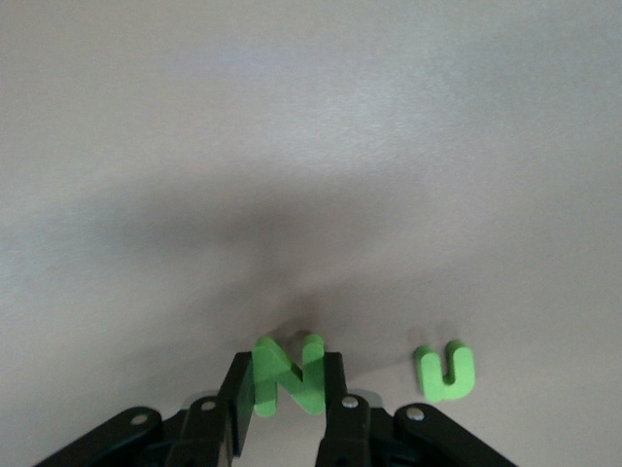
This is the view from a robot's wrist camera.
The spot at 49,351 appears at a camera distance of 7 inches.
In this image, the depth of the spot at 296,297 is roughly 6 inches.
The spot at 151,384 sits 7 inches from the camera.
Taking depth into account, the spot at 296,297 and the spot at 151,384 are 3 inches apart.
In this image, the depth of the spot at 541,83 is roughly 6 inches.
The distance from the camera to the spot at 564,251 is 6 inches.
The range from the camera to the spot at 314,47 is 6 inches.
